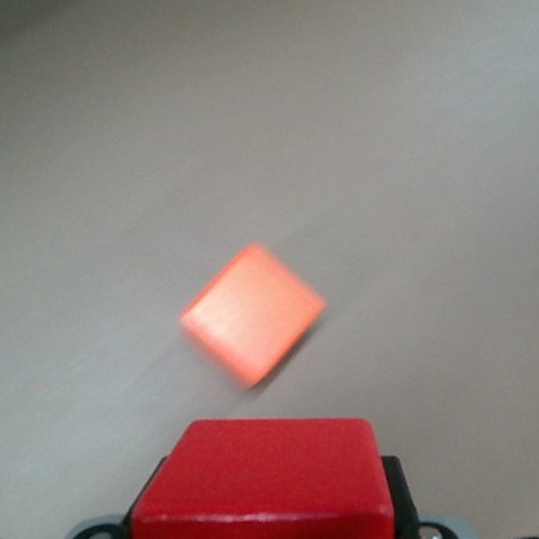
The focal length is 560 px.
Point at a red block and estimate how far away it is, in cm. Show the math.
Location: (262, 516)
Endpoints: (132, 516), (392, 516)
Size in pixels = 392 - 132 = 260 px
True size ~ 5.2 cm
Distance = focal length * true size / size in pixels = 560 * 5.2 / 260 = 11.2 cm
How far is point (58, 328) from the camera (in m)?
0.302
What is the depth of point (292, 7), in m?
0.397
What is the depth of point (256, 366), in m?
0.279
